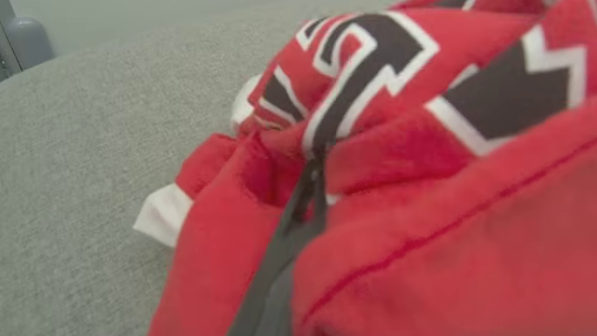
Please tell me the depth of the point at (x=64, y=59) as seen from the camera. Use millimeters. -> 300
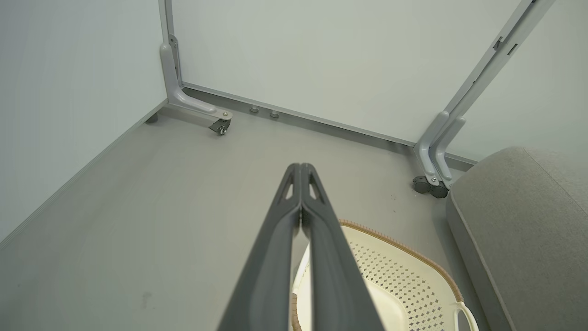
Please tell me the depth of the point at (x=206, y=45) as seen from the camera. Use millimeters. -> 726
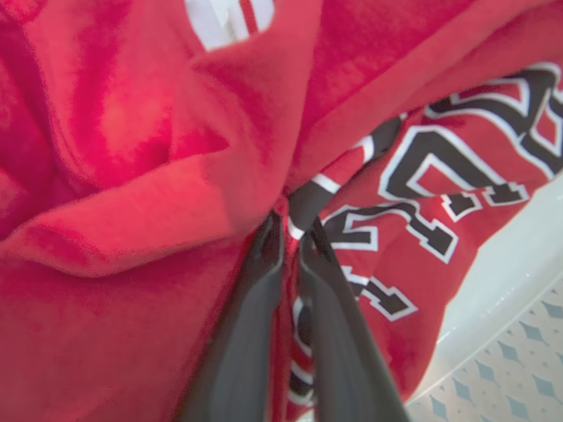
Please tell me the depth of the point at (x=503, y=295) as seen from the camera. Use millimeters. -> 150
